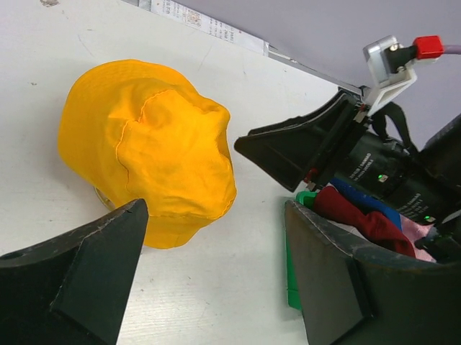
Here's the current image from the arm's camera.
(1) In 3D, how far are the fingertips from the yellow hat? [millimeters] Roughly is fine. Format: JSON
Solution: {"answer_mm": 136}
